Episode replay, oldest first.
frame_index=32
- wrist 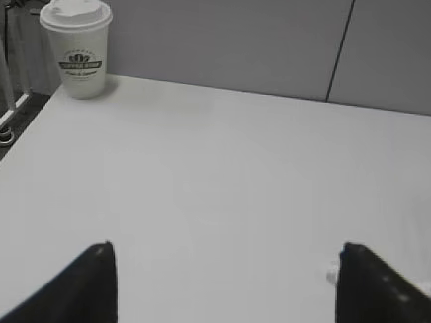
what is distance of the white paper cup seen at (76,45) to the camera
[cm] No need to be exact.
62
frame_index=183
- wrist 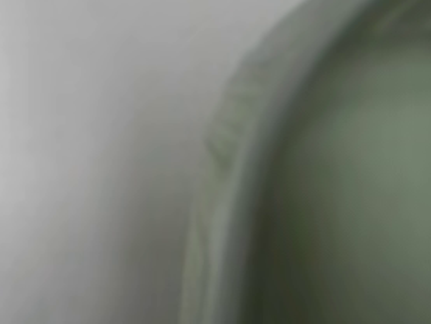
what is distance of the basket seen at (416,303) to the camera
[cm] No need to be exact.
17
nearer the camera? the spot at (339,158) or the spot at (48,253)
spot at (339,158)
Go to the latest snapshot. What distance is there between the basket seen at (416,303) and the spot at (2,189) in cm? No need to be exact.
11
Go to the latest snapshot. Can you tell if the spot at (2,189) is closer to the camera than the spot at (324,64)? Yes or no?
No.
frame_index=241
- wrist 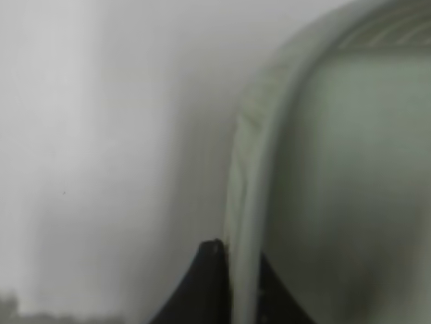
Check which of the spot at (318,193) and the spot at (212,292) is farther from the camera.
spot at (318,193)
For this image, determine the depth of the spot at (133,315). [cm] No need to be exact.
18
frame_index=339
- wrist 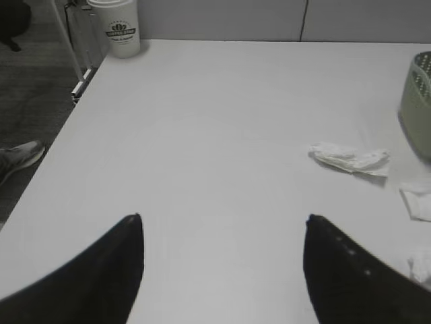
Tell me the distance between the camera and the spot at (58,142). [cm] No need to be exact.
50
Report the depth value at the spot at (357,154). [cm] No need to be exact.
47
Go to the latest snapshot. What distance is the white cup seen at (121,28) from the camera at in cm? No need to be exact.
60
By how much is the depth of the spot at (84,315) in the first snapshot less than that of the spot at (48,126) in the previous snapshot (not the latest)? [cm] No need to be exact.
6
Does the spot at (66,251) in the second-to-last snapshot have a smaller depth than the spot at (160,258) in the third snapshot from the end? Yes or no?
Yes.
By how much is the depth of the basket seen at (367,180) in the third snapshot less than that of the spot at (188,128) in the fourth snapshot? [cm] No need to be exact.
35
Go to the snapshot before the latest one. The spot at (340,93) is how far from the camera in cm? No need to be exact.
16
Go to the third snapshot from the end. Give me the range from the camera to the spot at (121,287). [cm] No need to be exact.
22
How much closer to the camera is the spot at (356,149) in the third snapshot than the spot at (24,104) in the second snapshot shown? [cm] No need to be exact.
5
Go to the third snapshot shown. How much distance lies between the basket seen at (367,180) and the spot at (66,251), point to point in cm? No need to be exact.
11
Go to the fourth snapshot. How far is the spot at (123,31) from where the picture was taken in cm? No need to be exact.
60
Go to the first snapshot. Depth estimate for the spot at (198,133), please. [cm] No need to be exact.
64
